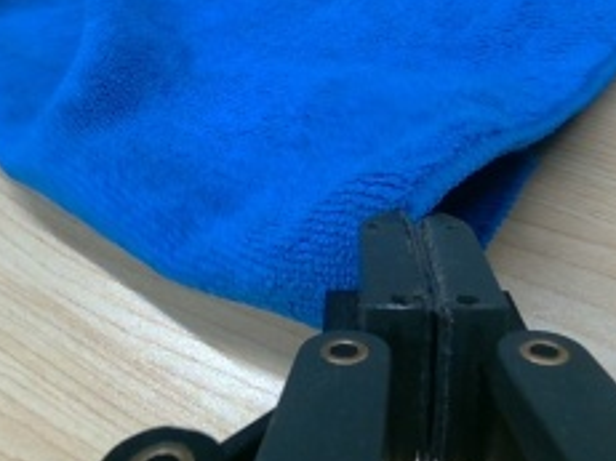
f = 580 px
**Is the cloth located at (332, 73) more distant from the camera than 80 mm?
(A) Yes
(B) No**
A

**The spot at (414, 94) closer than 370 mm to the lens?
(A) No
(B) Yes**
B

**How far does the camera sit from the spot at (225, 270)?
(A) 142 mm
(B) 67 mm**
A

**which is deeper the spot at (417, 291) or the spot at (36, 390)
(A) the spot at (417, 291)
(B) the spot at (36, 390)**
B

**Compute the depth of the spot at (297, 182) in camera coordinates.
(A) 106 mm
(B) 156 mm**
B

**Between the spot at (414, 94) and the cloth located at (332, 73), how far is it?
(A) 8 mm
(B) 15 mm
(C) 26 mm
(D) 5 mm**
C

**Please report the distance between the lens and the spot at (134, 139).
(A) 123 mm
(B) 87 mm
(C) 175 mm
(D) 248 mm**
C

**Depth to the spot at (286, 179), please.
(A) 158 mm
(B) 252 mm**
A

